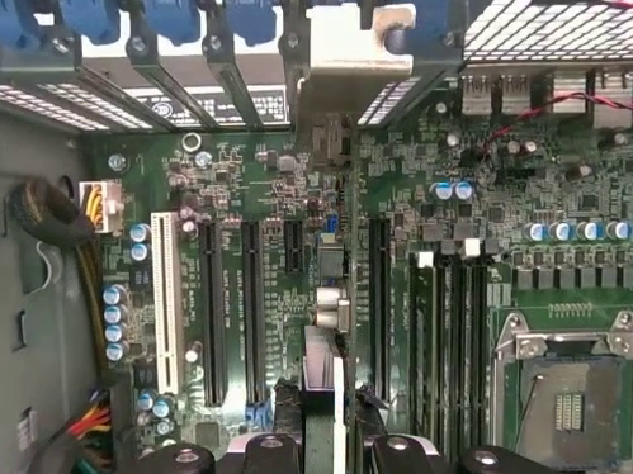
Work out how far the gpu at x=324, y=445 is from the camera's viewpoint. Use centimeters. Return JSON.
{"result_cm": 12.7}
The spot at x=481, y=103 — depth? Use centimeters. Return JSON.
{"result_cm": 22.5}
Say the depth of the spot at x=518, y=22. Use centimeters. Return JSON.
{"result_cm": 16.0}
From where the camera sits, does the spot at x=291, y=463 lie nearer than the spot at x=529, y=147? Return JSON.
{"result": true}
